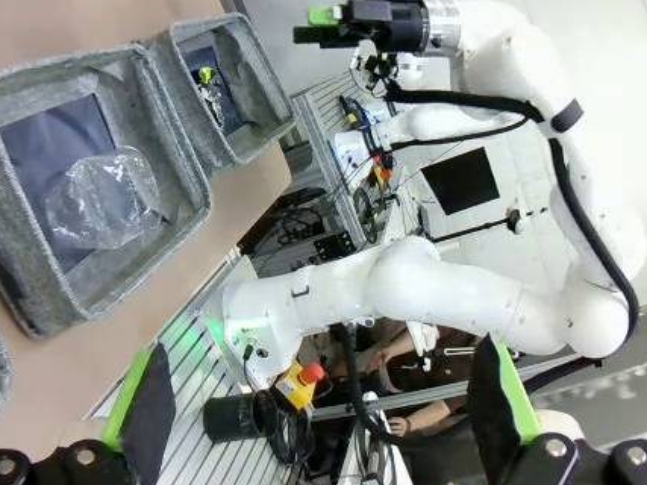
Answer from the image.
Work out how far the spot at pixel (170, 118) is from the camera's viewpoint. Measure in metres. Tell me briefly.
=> Maybe 0.62 metres.
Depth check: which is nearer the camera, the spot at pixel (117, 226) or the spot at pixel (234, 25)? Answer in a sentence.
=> Pretty sure it's the spot at pixel (117, 226).
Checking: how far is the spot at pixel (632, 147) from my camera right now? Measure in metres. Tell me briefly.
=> Approximately 3.16 metres.
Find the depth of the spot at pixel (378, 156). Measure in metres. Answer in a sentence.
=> The spot at pixel (378, 156) sits about 2.11 metres away.
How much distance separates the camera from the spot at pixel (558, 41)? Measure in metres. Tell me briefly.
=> 3.05 metres from the camera.
